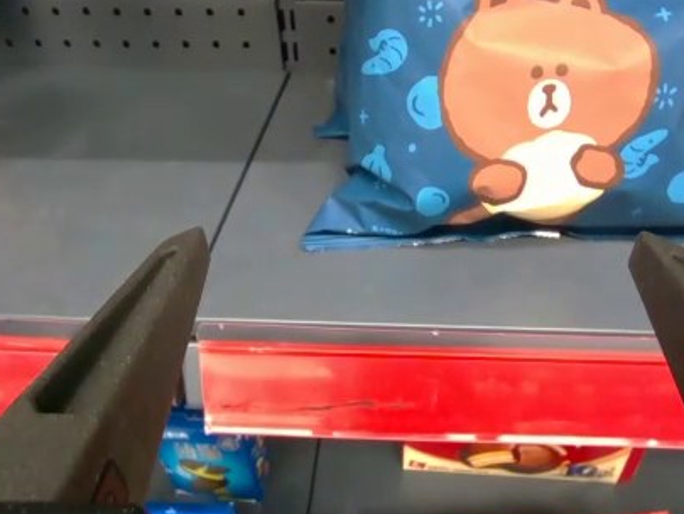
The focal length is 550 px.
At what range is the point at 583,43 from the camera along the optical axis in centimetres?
23.8

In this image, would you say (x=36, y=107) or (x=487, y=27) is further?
(x=36, y=107)

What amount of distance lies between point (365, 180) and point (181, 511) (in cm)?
35.1

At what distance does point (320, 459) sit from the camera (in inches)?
24.85

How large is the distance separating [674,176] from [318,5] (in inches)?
12.59

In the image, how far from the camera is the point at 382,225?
0.282m

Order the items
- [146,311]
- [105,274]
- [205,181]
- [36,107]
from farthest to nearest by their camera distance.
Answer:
1. [36,107]
2. [205,181]
3. [105,274]
4. [146,311]

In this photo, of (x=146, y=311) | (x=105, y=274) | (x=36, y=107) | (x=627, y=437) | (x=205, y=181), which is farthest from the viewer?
(x=36, y=107)

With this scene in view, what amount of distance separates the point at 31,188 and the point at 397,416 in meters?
0.251

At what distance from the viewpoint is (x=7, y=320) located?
0.808ft

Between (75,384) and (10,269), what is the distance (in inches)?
8.89

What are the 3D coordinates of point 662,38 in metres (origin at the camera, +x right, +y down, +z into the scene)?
(0.137, -0.094, 0.225)

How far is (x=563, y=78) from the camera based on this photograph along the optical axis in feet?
0.808

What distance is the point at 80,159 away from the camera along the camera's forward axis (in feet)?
1.176

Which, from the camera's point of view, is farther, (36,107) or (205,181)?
(36,107)

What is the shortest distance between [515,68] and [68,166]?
0.270 metres

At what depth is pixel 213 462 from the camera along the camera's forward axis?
1.856ft

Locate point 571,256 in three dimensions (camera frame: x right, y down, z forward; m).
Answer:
(0.113, 0.000, 0.263)

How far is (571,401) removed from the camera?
22.8 cm

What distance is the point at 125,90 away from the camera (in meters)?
0.445

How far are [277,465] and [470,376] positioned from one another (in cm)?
46.1

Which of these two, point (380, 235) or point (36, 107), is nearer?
point (380, 235)

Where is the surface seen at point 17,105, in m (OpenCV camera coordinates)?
(-0.238, -0.112, 0.426)
